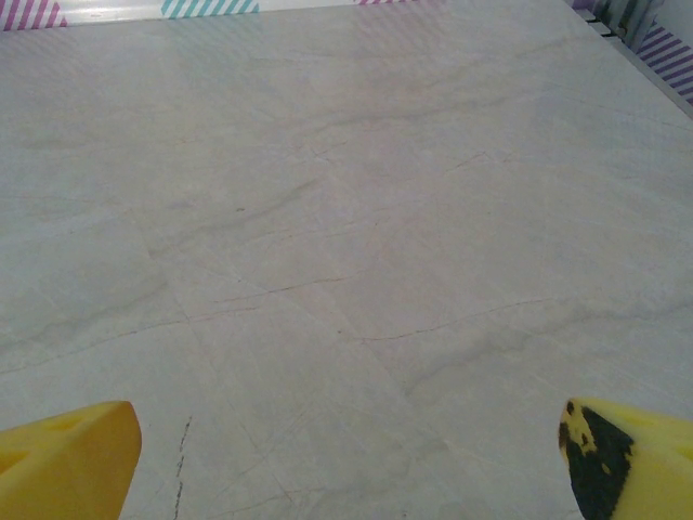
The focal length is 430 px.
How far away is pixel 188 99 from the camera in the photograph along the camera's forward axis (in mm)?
300

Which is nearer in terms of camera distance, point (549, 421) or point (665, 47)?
point (549, 421)

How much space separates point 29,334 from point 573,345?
0.755 feet

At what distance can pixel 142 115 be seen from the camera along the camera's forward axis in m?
0.290

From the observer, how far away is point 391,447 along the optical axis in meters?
0.149

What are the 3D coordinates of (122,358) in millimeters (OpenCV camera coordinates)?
(-90, 40, 174)

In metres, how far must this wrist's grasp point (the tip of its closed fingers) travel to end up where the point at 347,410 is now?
0.068

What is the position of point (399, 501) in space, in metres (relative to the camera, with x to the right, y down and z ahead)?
(0.019, 0.079, 0.139)

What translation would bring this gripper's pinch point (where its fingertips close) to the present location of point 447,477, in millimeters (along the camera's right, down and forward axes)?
(34, 38, 50)

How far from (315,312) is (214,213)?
0.084m

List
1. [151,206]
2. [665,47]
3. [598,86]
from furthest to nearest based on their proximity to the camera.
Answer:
[665,47] > [598,86] > [151,206]

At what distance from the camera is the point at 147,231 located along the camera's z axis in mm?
219

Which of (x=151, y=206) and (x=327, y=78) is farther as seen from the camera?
(x=327, y=78)

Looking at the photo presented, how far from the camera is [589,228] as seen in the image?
8.35 inches

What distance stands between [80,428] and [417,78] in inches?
11.91

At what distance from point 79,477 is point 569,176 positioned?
253 millimetres

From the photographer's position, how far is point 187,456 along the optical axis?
0.149 meters

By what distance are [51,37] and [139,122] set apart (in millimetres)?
182

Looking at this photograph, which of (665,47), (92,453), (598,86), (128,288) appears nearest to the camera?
(92,453)

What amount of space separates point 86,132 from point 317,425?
24.9 centimetres

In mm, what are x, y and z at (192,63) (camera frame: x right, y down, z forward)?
(-118, -157, 334)

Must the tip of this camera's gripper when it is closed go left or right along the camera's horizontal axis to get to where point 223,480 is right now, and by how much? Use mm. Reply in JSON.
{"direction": "left", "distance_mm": 42}

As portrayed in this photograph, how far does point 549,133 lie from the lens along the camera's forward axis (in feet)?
0.861

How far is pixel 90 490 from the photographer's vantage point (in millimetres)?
78

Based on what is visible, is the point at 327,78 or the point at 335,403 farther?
the point at 327,78

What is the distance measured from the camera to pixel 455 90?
0.974 feet

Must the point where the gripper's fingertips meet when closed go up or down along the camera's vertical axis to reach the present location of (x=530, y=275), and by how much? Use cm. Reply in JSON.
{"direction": "up", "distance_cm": 2.9}
